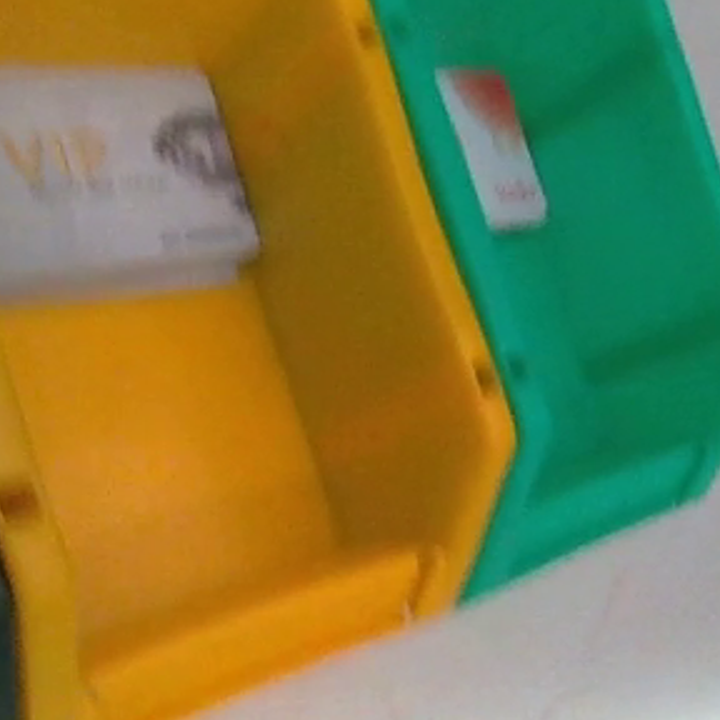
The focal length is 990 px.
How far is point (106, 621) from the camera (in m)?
0.244
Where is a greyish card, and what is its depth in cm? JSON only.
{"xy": [86, 208], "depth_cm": 25.4}
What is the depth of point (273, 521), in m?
0.278
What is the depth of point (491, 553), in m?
0.266
